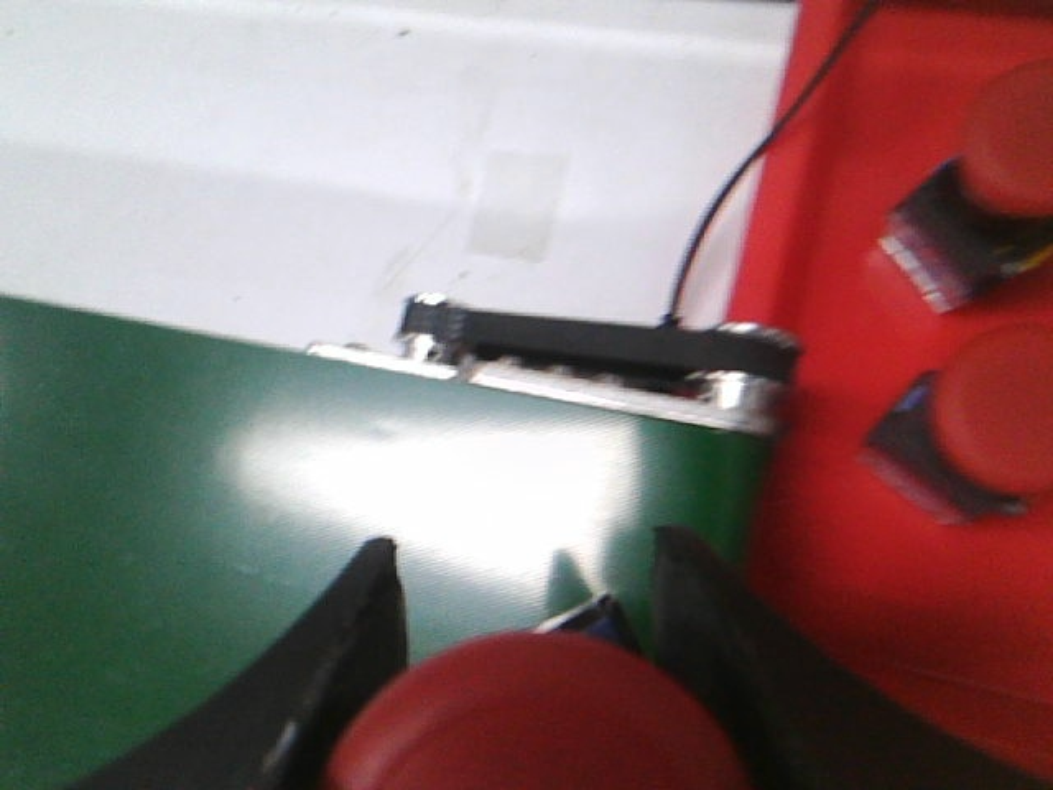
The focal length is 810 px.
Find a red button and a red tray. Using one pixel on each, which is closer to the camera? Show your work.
Red button: pixel (992, 399), depth ≈ 17.9 cm
Red tray: pixel (938, 609), depth ≈ 23.8 cm
Compare the depths: 17.9 < 23.8
Answer: red button
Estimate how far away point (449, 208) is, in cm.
30.2
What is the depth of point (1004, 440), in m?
0.178
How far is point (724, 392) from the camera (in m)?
0.198
